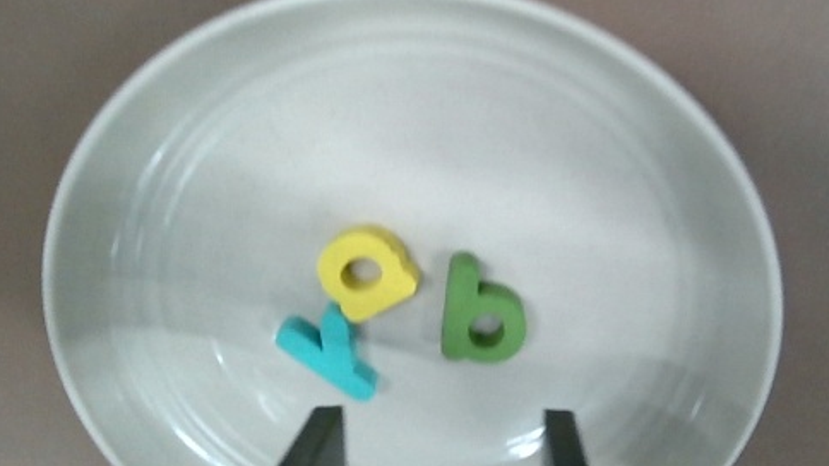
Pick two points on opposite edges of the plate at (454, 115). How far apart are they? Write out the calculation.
Real span ≈ 19.2 cm
Opposite edges: (88, 130), (742, 446)
Apparent span = √((742 − 88)² + (446 − 130)²) = 726 px
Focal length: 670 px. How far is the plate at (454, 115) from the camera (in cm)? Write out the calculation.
Distance = focal length × real span ÷ apparent span = 670 × 19.2 ÷ 726 = 17.7 cm
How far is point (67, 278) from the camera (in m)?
0.175
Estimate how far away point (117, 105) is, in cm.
15.3
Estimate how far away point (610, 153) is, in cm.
17.6
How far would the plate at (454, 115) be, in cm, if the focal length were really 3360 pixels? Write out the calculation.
Distance = focal length × real span ÷ apparent span = 3360 × 19.2 ÷ 726 = 88.9 cm
